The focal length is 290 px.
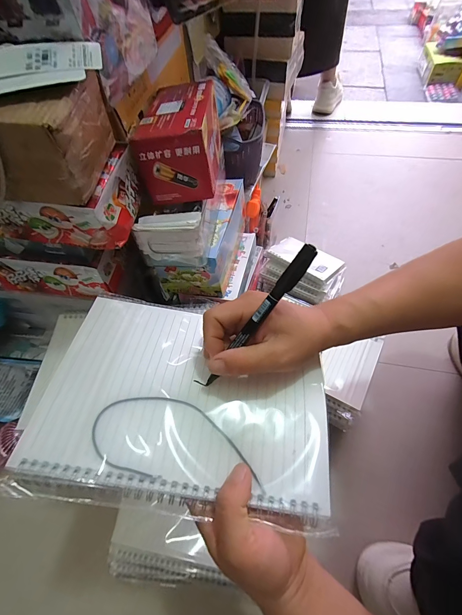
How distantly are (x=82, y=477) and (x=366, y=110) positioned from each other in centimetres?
142.8

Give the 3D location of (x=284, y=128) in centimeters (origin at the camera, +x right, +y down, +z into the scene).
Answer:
(20.7, -69.5, 112.7)

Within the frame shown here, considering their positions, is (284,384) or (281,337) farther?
(284,384)

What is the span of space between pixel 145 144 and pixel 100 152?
0.187ft

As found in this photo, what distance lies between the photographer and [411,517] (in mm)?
485

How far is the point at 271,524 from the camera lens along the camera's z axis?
218 millimetres

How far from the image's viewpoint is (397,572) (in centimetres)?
38.7

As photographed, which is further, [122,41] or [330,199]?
[330,199]

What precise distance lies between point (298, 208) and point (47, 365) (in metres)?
0.76

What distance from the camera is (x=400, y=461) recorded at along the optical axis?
53.6 cm

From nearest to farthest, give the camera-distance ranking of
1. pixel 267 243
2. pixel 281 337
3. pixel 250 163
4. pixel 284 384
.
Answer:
pixel 281 337 < pixel 284 384 < pixel 250 163 < pixel 267 243

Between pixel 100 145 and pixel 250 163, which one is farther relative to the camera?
pixel 250 163

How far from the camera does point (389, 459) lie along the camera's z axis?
53.5 centimetres

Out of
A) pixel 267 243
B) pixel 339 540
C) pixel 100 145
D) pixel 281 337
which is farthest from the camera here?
pixel 267 243

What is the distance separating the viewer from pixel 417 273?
277 mm

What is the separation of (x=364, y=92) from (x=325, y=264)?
1.55m

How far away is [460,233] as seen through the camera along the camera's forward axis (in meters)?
0.82

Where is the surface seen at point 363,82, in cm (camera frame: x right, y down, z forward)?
(74.1, -125.7, 162.4)

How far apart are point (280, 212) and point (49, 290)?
25.55 inches

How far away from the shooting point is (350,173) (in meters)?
0.95

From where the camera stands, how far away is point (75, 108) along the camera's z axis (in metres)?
0.27

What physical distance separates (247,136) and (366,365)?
1.790 feet

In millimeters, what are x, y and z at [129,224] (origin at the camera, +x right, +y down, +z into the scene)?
(-130, -106, 369)
